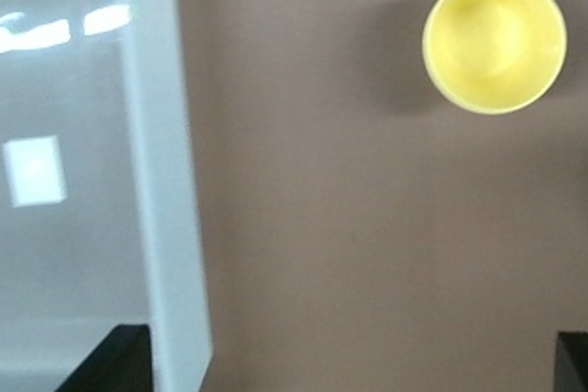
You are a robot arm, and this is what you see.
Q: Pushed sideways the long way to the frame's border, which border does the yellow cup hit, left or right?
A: left
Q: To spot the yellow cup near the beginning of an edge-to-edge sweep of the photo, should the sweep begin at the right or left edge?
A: right
